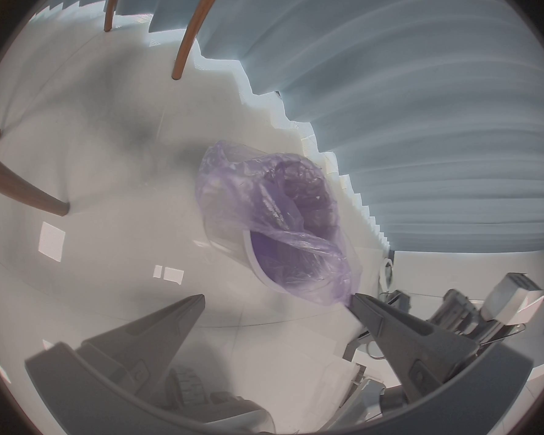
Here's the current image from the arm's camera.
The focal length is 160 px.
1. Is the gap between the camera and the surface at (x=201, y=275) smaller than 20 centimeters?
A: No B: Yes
A
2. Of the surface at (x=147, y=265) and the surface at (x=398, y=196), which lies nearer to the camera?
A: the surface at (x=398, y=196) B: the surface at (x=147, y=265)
B
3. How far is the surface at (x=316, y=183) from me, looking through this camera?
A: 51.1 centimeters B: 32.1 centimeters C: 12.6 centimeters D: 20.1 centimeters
B
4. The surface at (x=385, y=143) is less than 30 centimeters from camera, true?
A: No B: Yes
A
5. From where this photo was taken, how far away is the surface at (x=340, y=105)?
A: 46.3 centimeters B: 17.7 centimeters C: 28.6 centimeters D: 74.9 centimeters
A
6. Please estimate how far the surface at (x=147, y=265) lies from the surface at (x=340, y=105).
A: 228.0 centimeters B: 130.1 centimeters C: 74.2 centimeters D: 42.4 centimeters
C
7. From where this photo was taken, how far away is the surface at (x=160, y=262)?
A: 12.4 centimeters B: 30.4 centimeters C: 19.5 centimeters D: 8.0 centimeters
B
